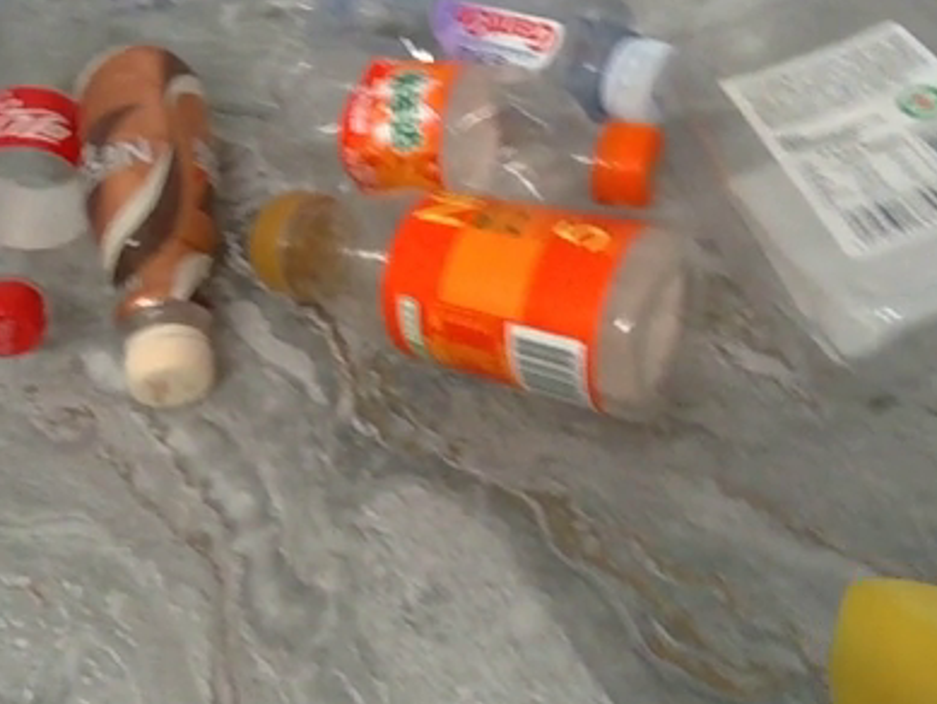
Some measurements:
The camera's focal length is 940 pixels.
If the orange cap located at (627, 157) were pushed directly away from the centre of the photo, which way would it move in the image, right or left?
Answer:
right
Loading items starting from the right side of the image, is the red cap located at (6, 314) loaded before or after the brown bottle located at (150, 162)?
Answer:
after
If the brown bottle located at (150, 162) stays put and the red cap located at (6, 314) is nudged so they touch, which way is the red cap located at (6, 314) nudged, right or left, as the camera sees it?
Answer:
right
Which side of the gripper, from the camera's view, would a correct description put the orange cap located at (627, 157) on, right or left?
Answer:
right
